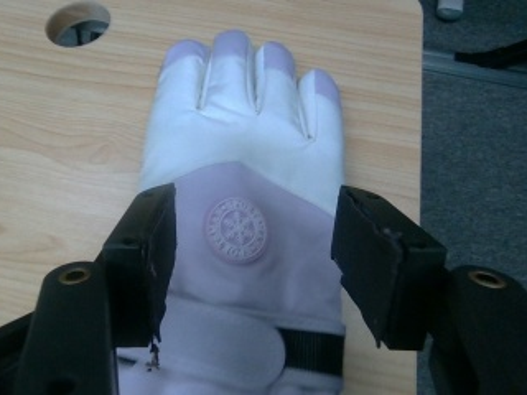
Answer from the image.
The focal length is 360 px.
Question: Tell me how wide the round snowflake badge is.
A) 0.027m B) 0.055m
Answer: A

